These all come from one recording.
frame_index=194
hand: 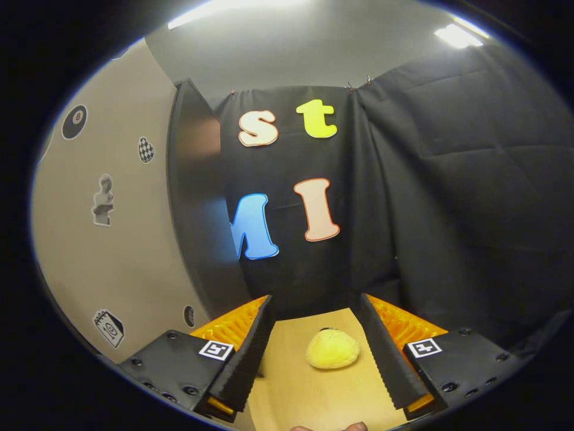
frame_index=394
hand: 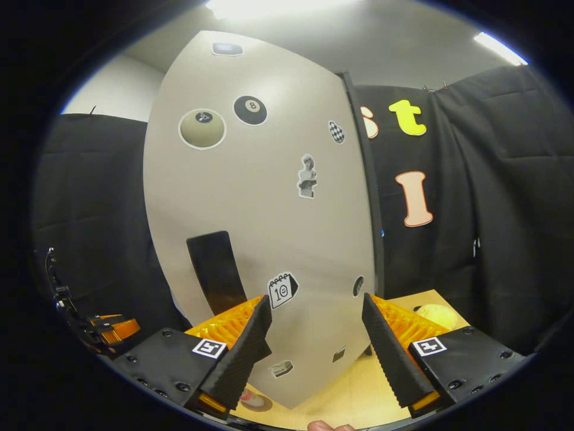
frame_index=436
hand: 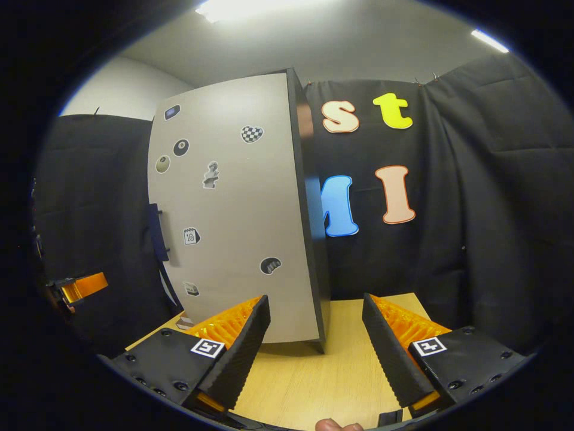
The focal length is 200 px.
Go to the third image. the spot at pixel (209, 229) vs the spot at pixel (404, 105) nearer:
The spot at pixel (209, 229).
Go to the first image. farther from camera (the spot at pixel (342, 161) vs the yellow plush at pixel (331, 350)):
The spot at pixel (342, 161).
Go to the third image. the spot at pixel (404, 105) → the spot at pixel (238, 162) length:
106.6 cm.
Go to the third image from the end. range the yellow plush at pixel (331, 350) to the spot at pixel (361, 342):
16.7 cm.
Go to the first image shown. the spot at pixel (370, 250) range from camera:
82.2 cm.
